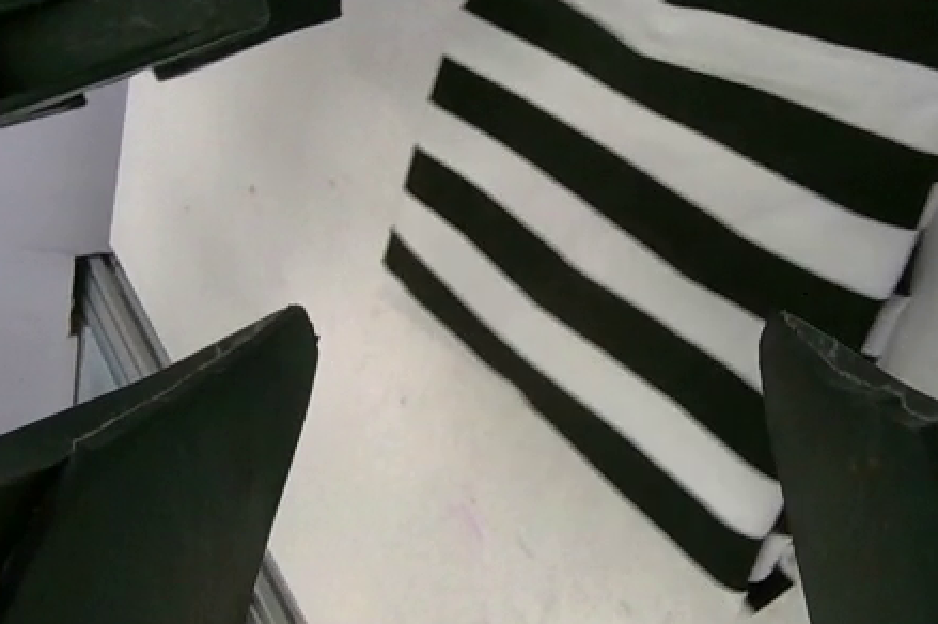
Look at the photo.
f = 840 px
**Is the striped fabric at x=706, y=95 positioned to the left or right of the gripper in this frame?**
Right.

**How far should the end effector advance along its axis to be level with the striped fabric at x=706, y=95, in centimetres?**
11.2 centimetres.

